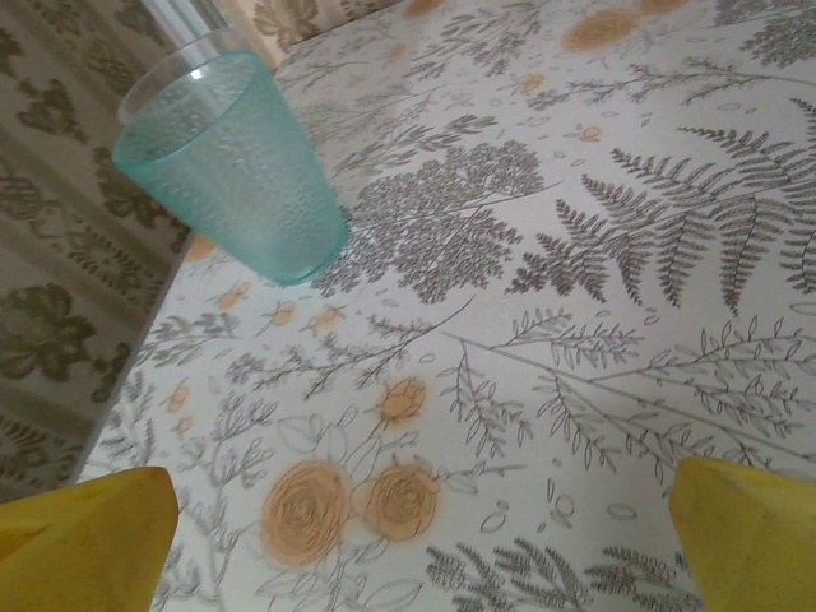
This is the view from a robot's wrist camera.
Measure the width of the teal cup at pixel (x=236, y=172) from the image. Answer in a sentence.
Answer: I'd say 0.071 m.
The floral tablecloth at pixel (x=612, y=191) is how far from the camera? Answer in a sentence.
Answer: That's 0.220 m.
